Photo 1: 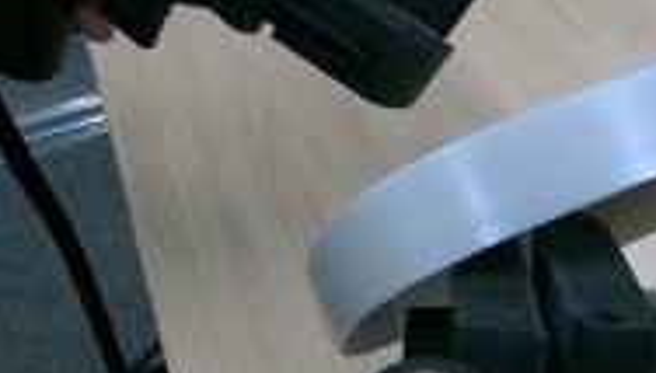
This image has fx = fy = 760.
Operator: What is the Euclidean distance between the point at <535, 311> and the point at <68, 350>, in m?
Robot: 1.034m
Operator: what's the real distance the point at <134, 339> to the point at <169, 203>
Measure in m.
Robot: 0.719m
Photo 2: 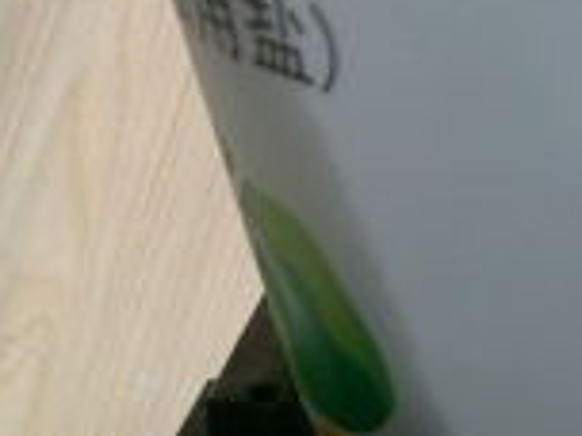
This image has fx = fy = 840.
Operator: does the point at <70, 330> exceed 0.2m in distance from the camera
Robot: yes
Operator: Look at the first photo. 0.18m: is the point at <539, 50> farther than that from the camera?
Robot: yes
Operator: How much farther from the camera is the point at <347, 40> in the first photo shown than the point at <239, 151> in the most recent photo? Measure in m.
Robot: 0.119m
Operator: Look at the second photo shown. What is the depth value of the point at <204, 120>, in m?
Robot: 0.305m
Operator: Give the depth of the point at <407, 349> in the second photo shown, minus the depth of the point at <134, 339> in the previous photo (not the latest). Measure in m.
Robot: -0.933m
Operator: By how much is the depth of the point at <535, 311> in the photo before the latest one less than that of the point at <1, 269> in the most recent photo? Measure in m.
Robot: 0.169m
